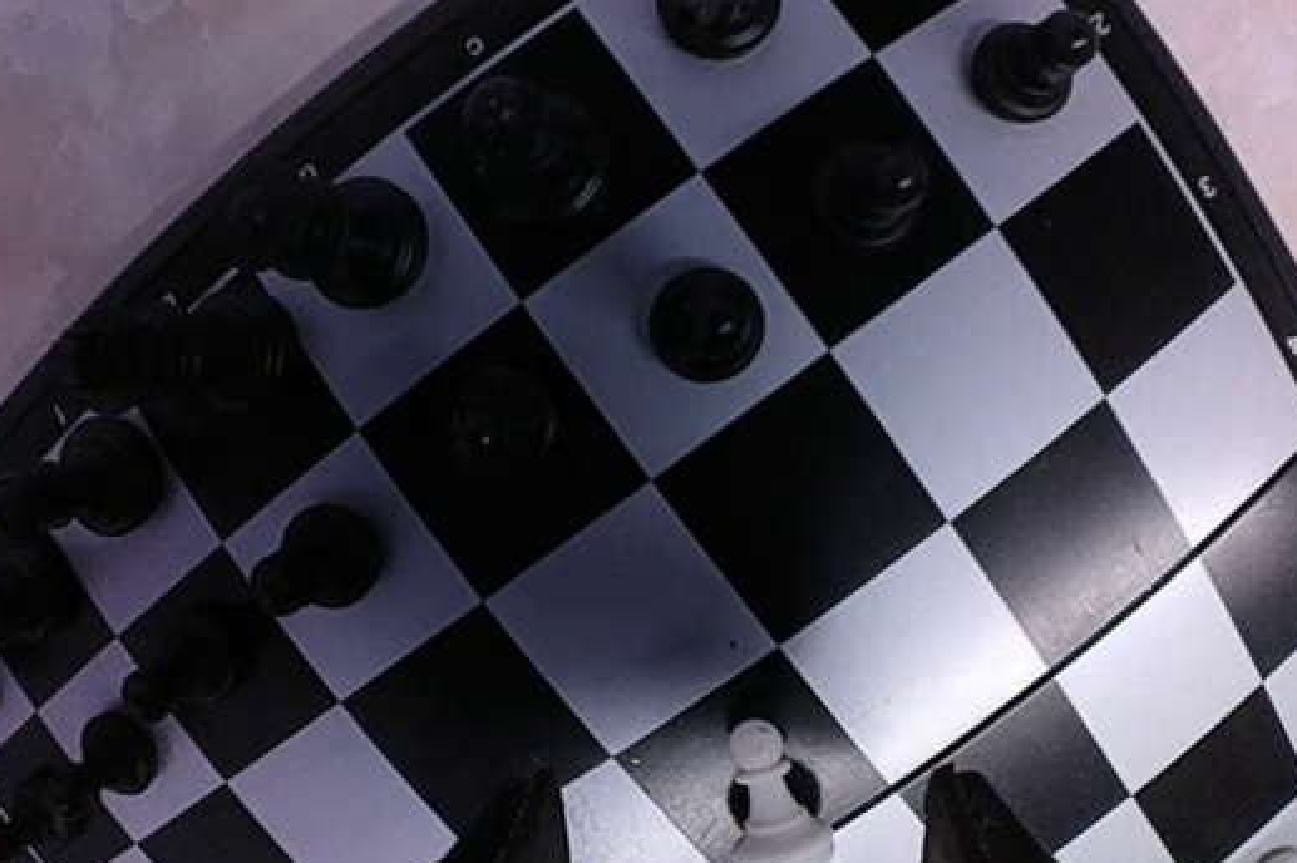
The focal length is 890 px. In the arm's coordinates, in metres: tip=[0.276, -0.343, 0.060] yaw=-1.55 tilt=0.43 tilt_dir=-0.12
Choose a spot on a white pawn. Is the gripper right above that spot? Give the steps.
White pawn: pixel (783, 846)
Spot straight below the gripper: (727, 705)
Offset right in the picture ≈ 0.008 m
Offset up in the picture ≈ -0.020 m
Picture right, in the arm's axes = (cos(yaw), sin(yaw)) = (cos(-1.55), sin(-1.55)) = (0.021, -1.000)
Picture up, in the arm's axes = (-sin(yaw), cos(yaw)) = (1.000, 0.021)
Move = offset right · picture right + offset up · picture up = 0.008 · (0.021, -1.000) + (-0.020) · (1.000, 0.021) = (-0.020, -0.008) m
New position = tip + move = (0.276, -0.343) + (-0.020, -0.008) = (0.256, -0.351) m
Distance to move = √((-0.020)² + (-0.008)²) = 0.022 m
Lined up (within 0.02 m)? 0.022 ≥ 0.02, so no
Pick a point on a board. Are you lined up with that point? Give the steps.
Board: pixel (1039, 502)
Spot straight below the gripper: (727, 705)
Offset right in the picture ≈ 0.049 m
Offset up in the picture ≈ 0.029 m
Picture right, in the arm's axes = (cos(yaw), sin(yaw)) = (cos(-1.55), sin(-1.55)) = (0.021, -1.000)
Picture up, in the arm's axes = (-sin(yaw), cos(yaw)) = (1.000, 0.021)
Move = offset right · picture right + offset up · picture up = 0.049 · (0.021, -1.000) + 0.029 · (1.000, 0.021) = (0.030, -0.048) m
New position = tip + move = (0.276, -0.343) + (0.030, -0.048) = (0.306, -0.391) m
Distance to move = √(0.030² + (-0.048)²) = 0.057 m
Lined up (within 0.02 m)? 0.057 ≥ 0.02, so no
